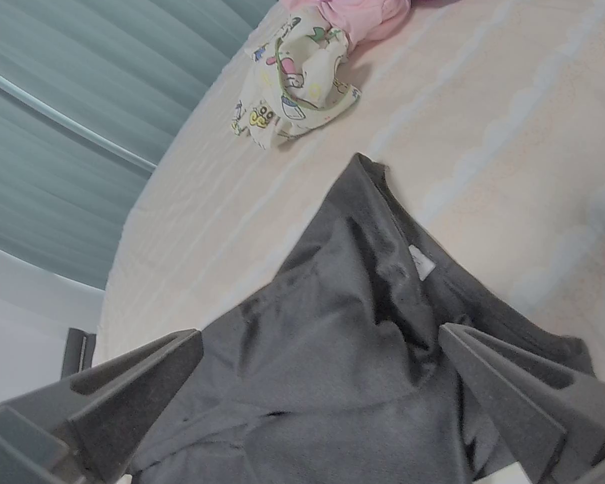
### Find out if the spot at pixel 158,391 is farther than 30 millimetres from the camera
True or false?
true

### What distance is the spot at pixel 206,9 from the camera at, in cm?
97.4

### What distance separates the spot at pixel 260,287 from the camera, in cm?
23.2

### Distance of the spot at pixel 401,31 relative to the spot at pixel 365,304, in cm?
29.3

